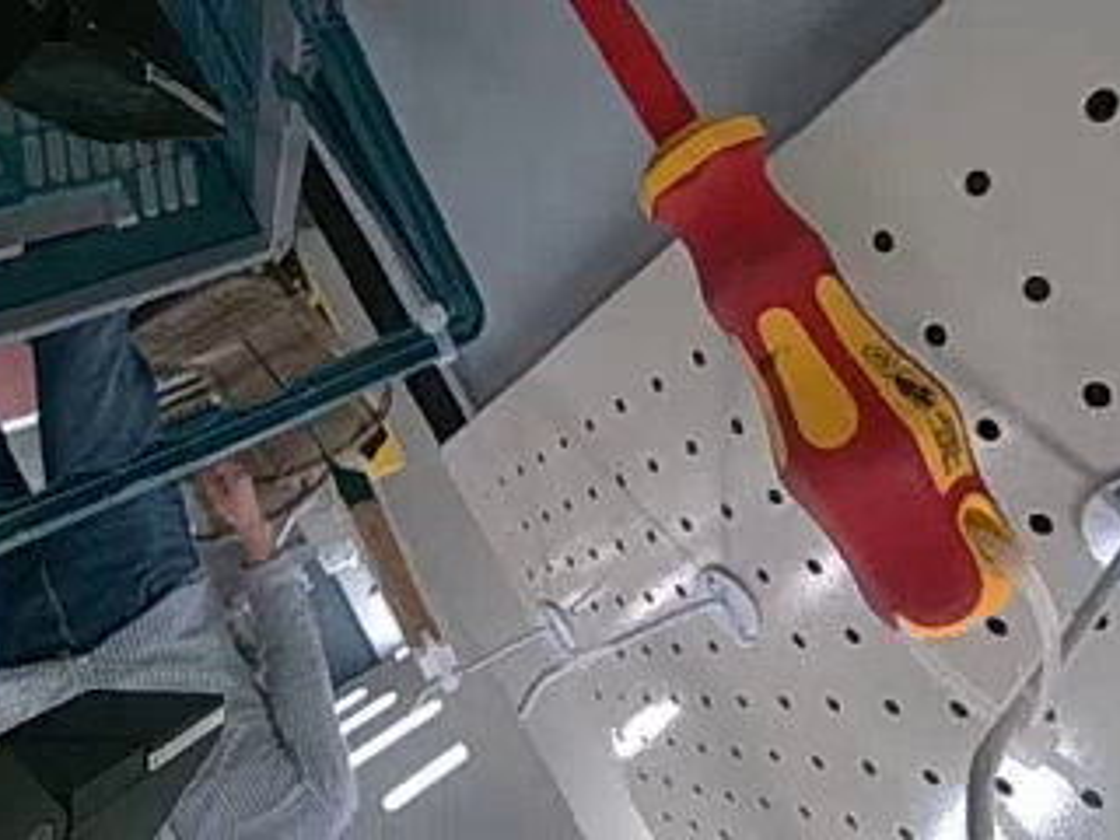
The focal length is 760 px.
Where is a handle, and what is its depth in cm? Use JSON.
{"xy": [880, 470], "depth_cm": 12.4}
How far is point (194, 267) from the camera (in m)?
0.342
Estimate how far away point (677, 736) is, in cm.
41.2
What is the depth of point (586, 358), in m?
0.334
